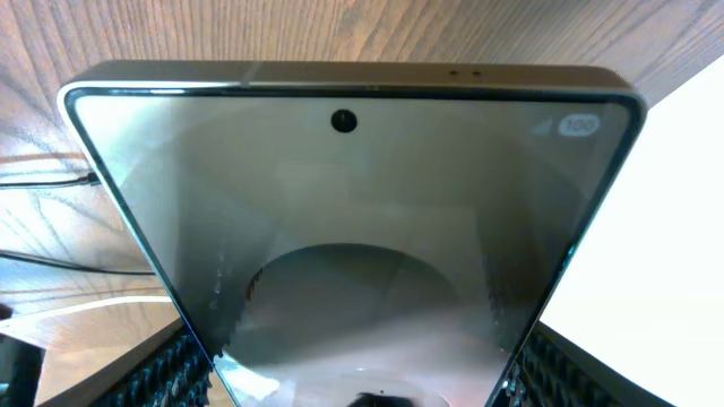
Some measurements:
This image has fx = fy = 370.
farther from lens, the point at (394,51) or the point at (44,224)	the point at (44,224)
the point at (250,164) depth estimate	6.2 cm
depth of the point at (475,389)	10.4 cm
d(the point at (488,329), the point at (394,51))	21.6 cm
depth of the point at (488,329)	8.8 cm
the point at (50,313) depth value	60.0 cm
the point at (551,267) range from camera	7.5 cm
